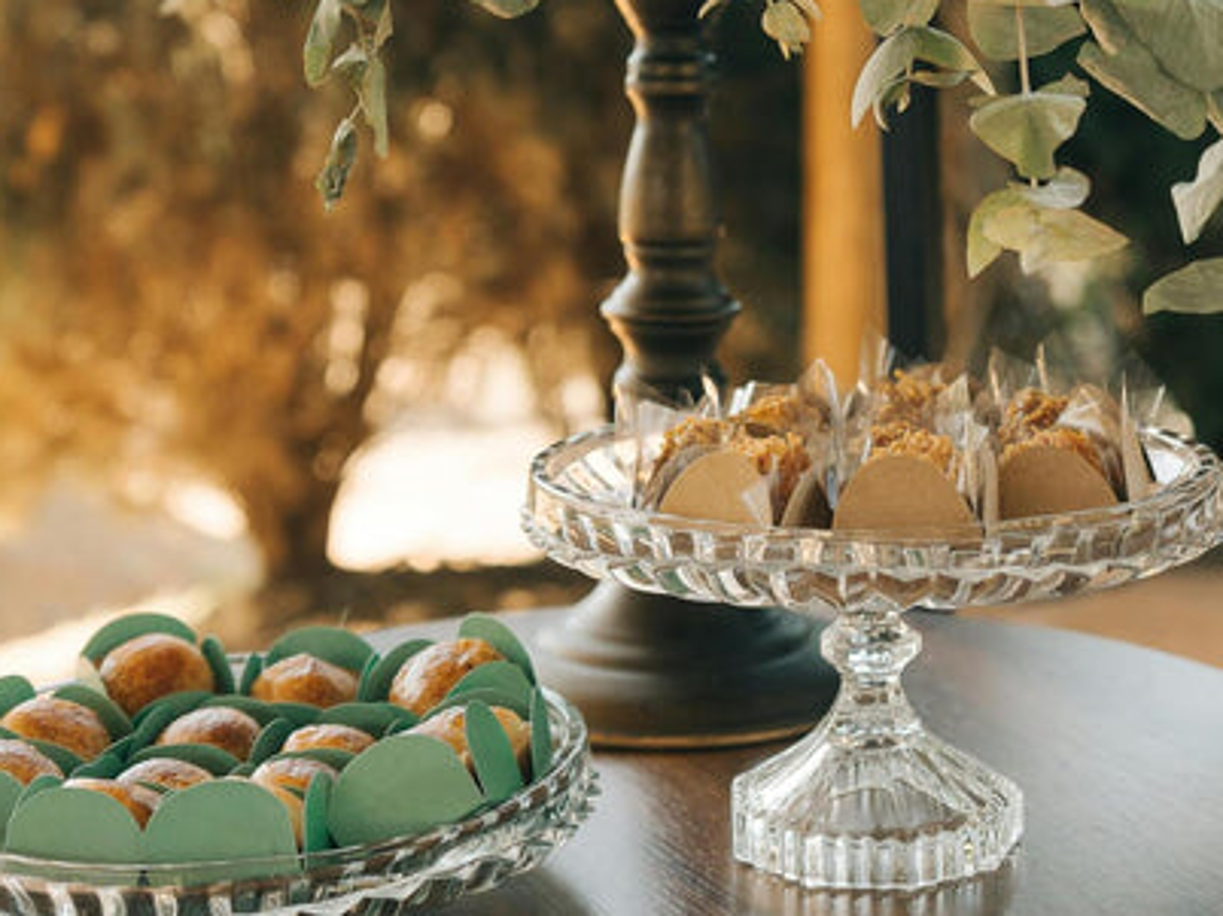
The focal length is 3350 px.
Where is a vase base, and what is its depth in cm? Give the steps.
Location: (682, 671)
Endpoints: (533, 652), (832, 689)
Span in pixels = sqrt((832 - 533)**2 + (689 - 652)**2) = 301 px
Actual span ~ 13.6 cm
Distance = focal length * actual span / span in pixels = 3350 * 13.6 / 301 = 151.4 cm
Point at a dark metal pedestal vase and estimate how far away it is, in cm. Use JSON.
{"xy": [670, 363], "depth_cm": 154.7}
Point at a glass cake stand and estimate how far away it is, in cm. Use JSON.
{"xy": [871, 640], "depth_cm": 137.5}
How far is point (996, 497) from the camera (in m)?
1.30
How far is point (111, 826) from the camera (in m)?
1.22
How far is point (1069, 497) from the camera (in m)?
1.31
